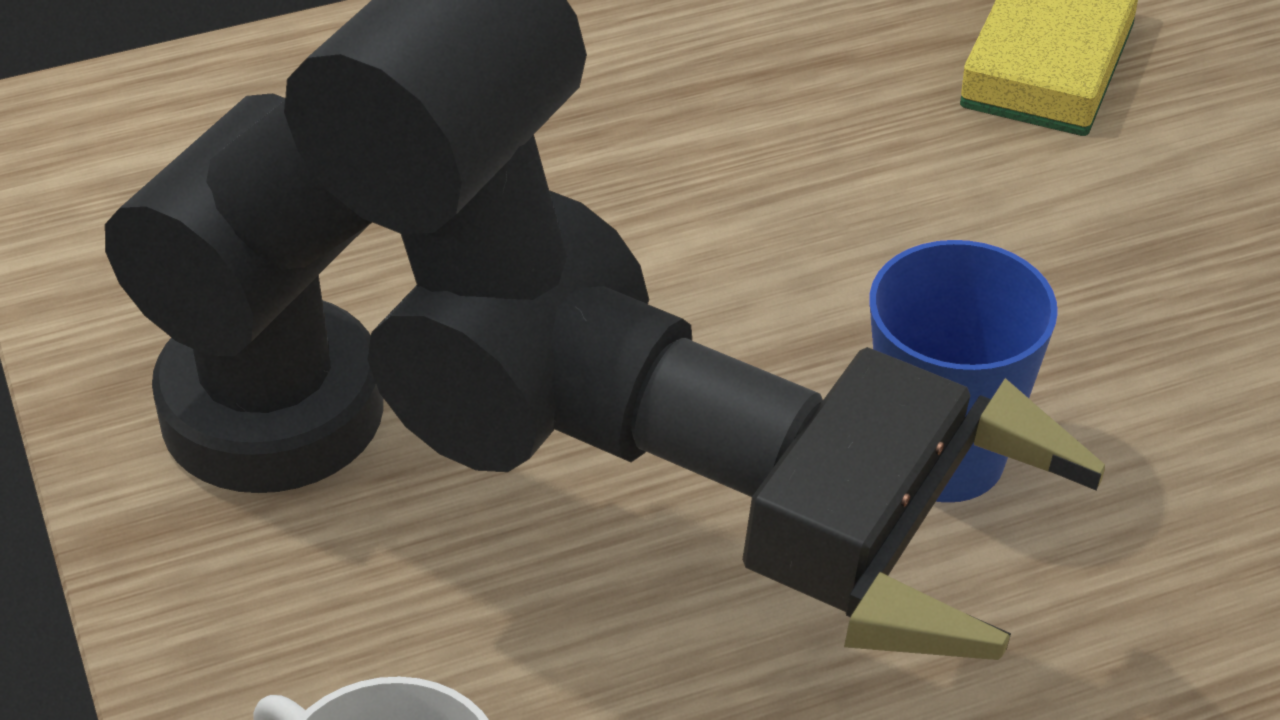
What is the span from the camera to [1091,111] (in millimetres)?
1259

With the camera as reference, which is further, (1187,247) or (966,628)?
(1187,247)

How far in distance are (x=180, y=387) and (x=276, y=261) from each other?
0.126m

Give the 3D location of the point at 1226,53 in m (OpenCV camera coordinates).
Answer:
(0.338, -0.177, 1.323)

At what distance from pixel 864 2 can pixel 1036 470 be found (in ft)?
1.237

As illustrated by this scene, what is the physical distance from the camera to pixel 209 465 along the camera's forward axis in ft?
3.535

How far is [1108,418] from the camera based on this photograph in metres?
1.121

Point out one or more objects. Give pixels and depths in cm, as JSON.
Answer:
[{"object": "cup", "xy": [967, 327], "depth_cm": 108.6}]

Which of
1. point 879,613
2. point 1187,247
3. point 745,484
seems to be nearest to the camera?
point 879,613

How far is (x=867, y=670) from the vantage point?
1014mm

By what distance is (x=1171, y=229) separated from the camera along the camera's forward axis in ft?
3.993

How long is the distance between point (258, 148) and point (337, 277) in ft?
0.796

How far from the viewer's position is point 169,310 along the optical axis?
3.369 feet

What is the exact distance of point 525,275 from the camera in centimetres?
91.9

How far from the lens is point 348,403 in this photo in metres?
1.082

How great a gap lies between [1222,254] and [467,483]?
0.419m

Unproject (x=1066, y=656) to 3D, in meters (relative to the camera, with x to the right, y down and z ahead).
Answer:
(0.189, 0.132, 1.019)

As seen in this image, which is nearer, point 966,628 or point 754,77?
point 966,628
